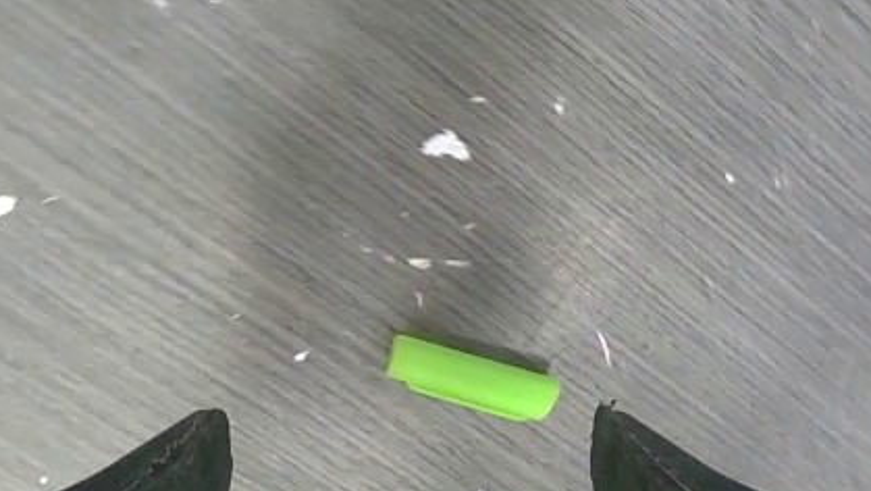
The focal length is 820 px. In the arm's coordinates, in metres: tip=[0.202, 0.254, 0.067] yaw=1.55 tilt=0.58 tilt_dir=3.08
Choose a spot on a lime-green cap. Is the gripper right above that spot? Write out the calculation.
Lime-green cap: at (437, 371)
Spot straight below the gripper: (399, 333)
Error right in the picture ≈ 0.009 m
Error up in the picture ≈ -0.009 m
Picture right, in the arm's axes = (cos(yaw), sin(yaw)) = (cos(1.55), sin(1.55)) = (0.021, 1.000)
Picture up, in the arm's axes = (-sin(yaw), cos(yaw)) = (-1.000, 0.021)
Move = error right × picture right + error up × picture up = 0.009 × (0.021, 1.000) + (-0.009) × (-1.000, 0.021) = (0.009, 0.009) m
Target = tip + move = (0.202, 0.254) + (0.009, 0.009) = (0.211, 0.263) m
Length of the move = √(0.009² + 0.009²) = 0.013 m
Lined up (within 0.02 m)? 0.013 < 0.02, so yes
